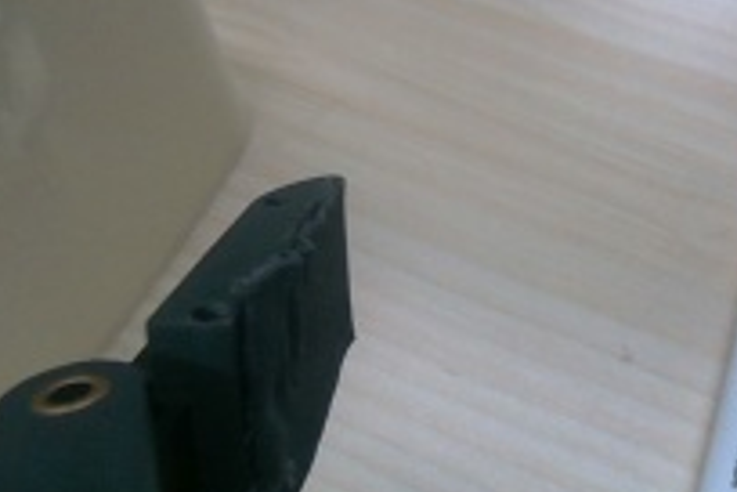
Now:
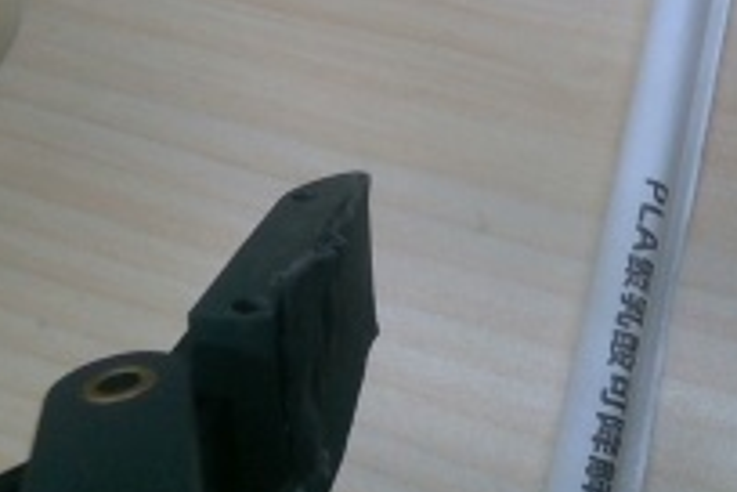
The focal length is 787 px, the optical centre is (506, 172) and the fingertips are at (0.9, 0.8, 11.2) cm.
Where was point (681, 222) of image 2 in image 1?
out of view
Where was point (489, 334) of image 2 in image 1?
[631, 447]
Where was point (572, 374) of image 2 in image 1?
[699, 489]
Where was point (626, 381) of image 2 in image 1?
out of view
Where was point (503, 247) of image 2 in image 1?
[644, 377]
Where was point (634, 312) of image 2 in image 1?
out of view
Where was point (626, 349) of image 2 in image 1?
out of view
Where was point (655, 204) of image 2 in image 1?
out of view
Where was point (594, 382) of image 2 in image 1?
out of view
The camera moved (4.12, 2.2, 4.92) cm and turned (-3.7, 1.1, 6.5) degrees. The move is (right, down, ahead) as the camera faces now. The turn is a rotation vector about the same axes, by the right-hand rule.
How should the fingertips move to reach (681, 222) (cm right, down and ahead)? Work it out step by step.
Same point in image 1: out of view, so can't triangulate
Depth by eye ≈ 17.9 cm
Right of the camera = (x − centre x) × depth / focal length = (681 − 506) × 17.9 / 787 = 4.0 cm
Down from the camera = (y − centre y) × depth / focal length = (222 − 172) × 17.9 / 787 = 1.1 cm
Offset = (right, down, depth) − fingertips = (4.0, 1.1, 17.9) − (0.9, 0.8, 11.2) = (3.1, 0.3, 6.7) cm
Between the fingers? no
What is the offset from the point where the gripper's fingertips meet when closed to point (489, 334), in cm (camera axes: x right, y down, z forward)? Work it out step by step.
Same point in image 1: (631, 447)
Lens distortion: small
With the camera's turn undone = (631, 447) rotated by (3.7, -1.1, -6.5) degrees = (640, 376)
Disparity in x = 640 − 489 = 151 px
Pixels from centre = 640 − 506 = 134 px
Depth = (focal length × move right − pixels from centre × move ahead) / disparity = (787 × 4.12 − 134 × 4.92) / 151 = (3242.44 − 659.28) / 151 = 2583.16 / 151 = 17.1 cm
Right of the camera = (x − centre x) × depth / focal length = (489 − 506) × 17.1 / 787 = -0.4 cm
Down from the camera = (y − centre y) × depth / focal length = (334 − 172) × 17.1 / 787 = 3.5 cm
Offset = (right, down, depth) − fingertips = (-0.4, 3.5, 17.1) − (0.9, 0.8, 11.2) = (-1.3, 2.7, 5.9) cm
Between the fingers? no
